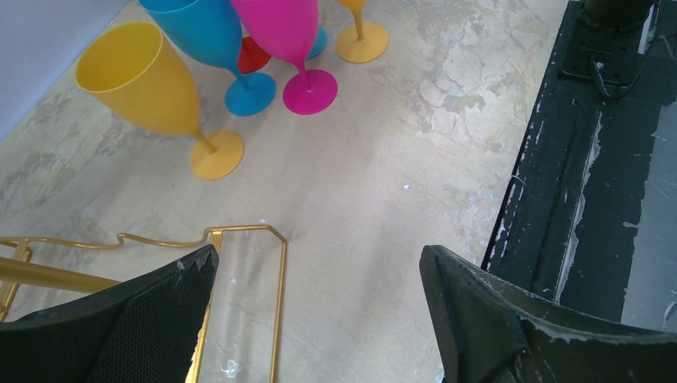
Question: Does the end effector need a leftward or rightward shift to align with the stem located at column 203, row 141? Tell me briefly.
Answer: left

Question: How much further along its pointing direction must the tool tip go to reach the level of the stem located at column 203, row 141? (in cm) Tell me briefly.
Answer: About 24.1 centimeters, forward only.

